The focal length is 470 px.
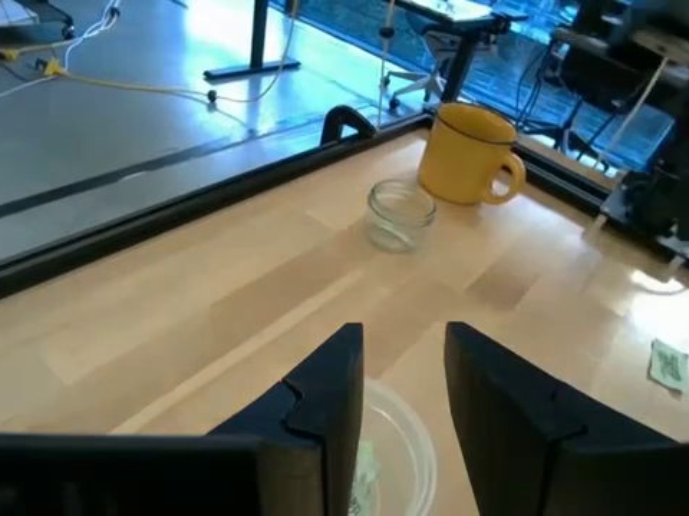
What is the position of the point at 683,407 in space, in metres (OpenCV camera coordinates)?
(0.311, 0.138, 0.416)

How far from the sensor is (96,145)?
210.4 centimetres

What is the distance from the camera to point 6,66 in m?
2.461

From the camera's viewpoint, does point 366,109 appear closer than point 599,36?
No

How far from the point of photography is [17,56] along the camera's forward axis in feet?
8.442

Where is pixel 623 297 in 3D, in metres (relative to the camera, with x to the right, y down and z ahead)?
(0.322, 0.046, 0.527)

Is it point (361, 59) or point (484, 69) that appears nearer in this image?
point (484, 69)

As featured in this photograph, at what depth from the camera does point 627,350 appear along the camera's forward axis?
459 mm

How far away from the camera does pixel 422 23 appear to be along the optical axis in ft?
7.275

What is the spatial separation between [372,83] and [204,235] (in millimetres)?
3267

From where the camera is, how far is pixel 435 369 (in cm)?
38.8

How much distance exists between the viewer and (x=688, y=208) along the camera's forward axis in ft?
1.902

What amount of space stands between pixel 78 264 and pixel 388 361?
0.269 meters

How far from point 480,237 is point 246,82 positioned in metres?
2.769

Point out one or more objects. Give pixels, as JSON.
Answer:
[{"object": "small clear cup", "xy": [401, 215]}]

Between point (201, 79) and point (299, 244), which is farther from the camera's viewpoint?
point (201, 79)

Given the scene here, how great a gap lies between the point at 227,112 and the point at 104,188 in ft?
3.149

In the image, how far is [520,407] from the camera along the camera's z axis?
6.6cm
